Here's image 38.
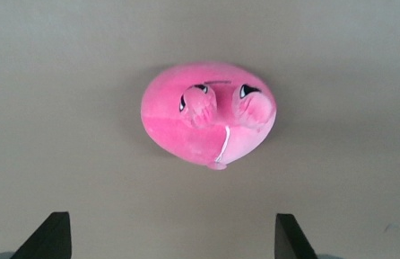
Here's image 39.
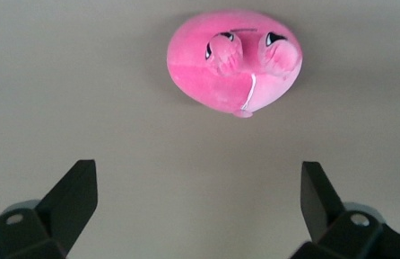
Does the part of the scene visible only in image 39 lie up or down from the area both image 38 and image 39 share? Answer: down
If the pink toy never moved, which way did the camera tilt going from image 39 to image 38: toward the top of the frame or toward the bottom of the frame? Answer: toward the top of the frame
